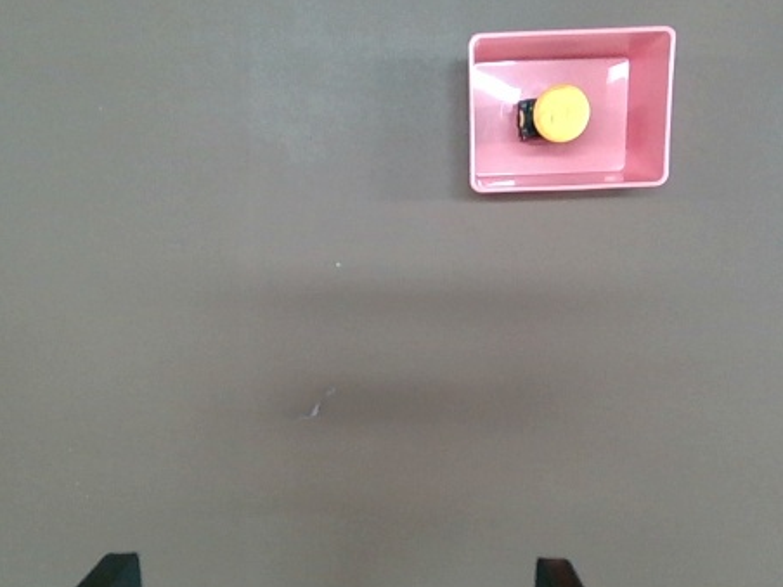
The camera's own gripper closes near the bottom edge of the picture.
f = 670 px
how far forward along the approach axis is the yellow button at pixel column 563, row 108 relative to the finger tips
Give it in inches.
Approximately 12.5 inches
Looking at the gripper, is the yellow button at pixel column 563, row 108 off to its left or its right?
Right
